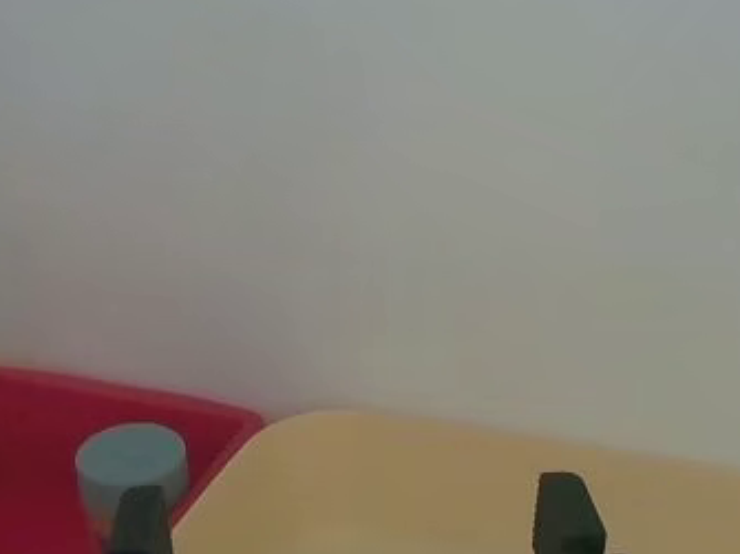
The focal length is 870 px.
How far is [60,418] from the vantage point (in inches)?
18.37

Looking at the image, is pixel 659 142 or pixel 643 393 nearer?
pixel 659 142

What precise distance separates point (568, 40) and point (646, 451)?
0.624 feet

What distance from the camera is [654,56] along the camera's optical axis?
35.1 centimetres

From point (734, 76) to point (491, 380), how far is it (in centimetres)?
17.0

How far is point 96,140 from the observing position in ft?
1.443

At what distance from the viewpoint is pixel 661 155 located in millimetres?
363

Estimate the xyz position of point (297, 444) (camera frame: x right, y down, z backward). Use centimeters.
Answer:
(-3.6, 8.4, -42.6)

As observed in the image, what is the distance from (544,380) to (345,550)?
0.135 m

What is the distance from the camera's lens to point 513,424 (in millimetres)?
427

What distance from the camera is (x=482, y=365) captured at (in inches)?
16.69

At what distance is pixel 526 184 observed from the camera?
15.20 inches

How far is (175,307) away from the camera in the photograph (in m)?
0.464

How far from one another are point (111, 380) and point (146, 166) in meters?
0.131

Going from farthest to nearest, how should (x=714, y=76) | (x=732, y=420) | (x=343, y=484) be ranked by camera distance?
(x=343, y=484) → (x=732, y=420) → (x=714, y=76)

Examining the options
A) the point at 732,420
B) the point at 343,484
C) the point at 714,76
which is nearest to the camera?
the point at 714,76

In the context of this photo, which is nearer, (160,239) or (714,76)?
(714,76)

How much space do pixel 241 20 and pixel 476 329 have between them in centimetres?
17.9

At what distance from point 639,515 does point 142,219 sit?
0.939 feet

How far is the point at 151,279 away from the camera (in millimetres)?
461

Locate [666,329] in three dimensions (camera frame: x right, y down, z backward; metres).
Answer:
(0.130, 0.024, -0.389)

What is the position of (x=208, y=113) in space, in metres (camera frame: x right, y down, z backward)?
(-0.077, -0.078, -0.417)
